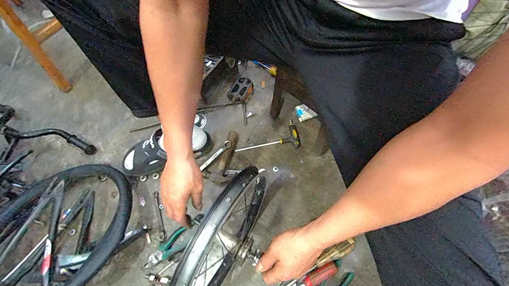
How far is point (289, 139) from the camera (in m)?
0.695
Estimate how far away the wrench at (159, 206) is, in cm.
61.8
